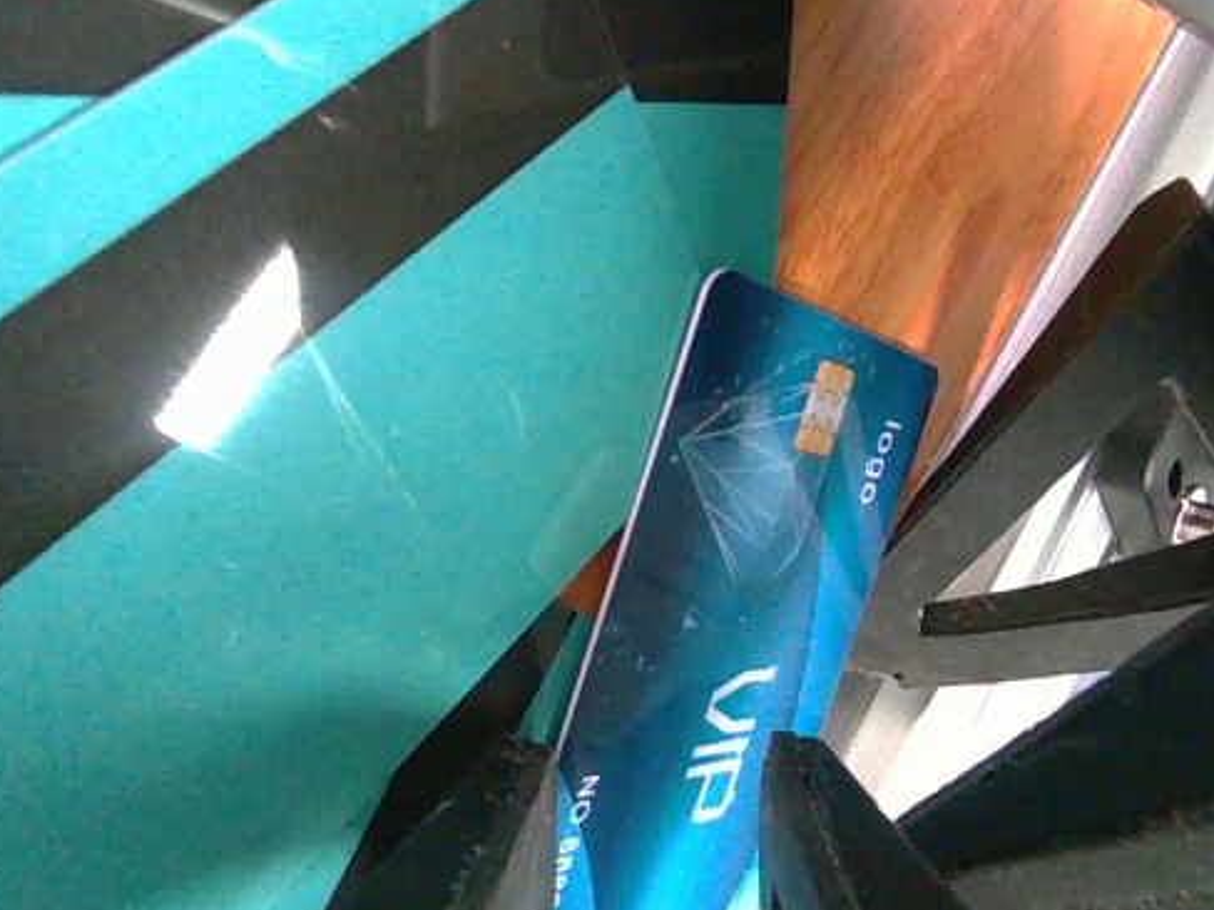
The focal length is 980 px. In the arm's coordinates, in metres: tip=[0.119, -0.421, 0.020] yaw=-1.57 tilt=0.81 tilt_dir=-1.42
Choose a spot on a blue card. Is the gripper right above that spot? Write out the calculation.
Blue card: at (794, 413)
Where the gripper would land: (579, 739)
Gap right in the picture ~ 0.032 m
Gap up in the picture ~ 0.029 m
Picture right, in the arm's axes = (cos(yaw), sin(yaw)) = (cos(-1.57), sin(-1.57)) = (0.001, -1.000)
Picture up, in the arm's axes = (-sin(yaw), cos(yaw)) = (1.000, 0.001)
Move = gap right * picture right + gap up * picture up = 0.032 * (0.001, -1.000) + 0.029 * (1.000, 0.001) = (0.029, -0.032) m
Target = tip + move = (0.119, -0.421) + (0.029, -0.032) = (0.148, -0.453) m
Distance to move = sqrt(0.029**2 + (-0.032)**2) = 0.043 m
Lined up (within 0.02 m)? 0.043 >= 0.02, so no
